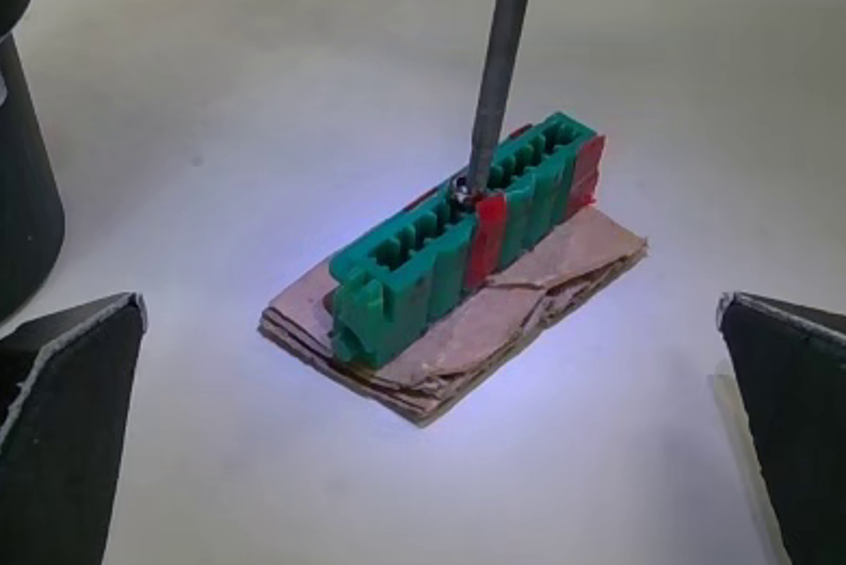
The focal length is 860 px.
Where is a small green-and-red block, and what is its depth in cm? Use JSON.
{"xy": [407, 271], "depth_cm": 10.4}
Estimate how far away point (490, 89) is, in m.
0.103
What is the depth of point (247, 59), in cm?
16.1
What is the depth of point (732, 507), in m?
0.099
